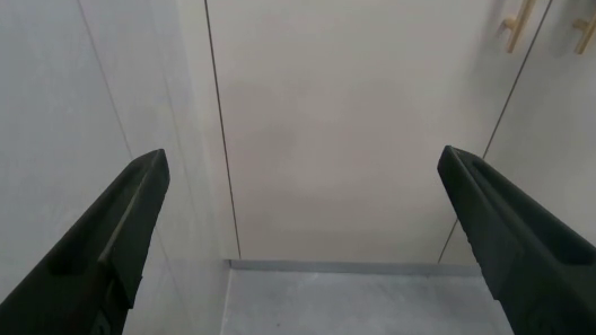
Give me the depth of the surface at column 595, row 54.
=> Approximately 443 millimetres.
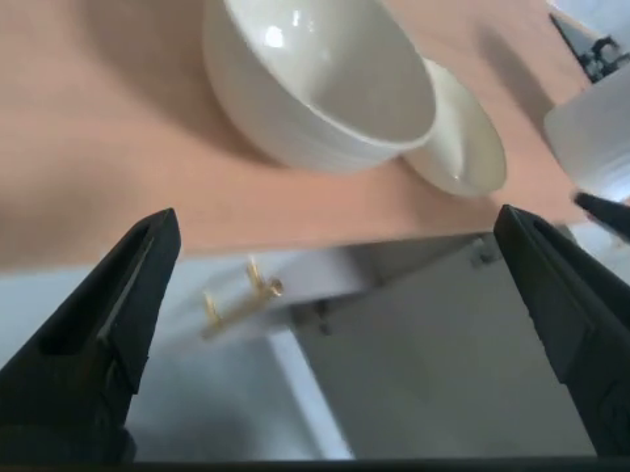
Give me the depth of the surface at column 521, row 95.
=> Approximately 603 millimetres.
